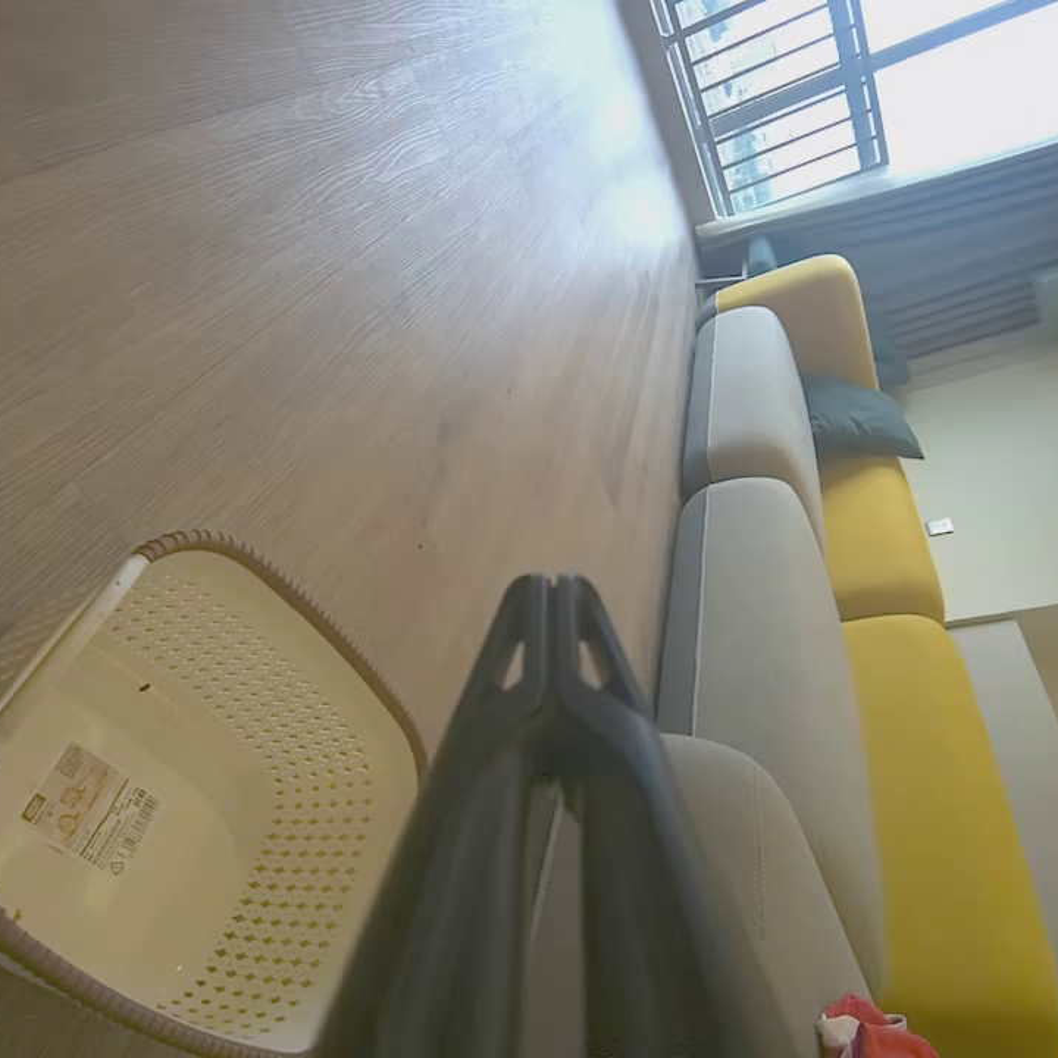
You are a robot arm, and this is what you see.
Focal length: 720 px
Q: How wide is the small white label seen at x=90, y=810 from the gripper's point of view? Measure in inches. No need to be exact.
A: About 3 in
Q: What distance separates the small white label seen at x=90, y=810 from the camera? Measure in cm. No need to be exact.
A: About 46 cm
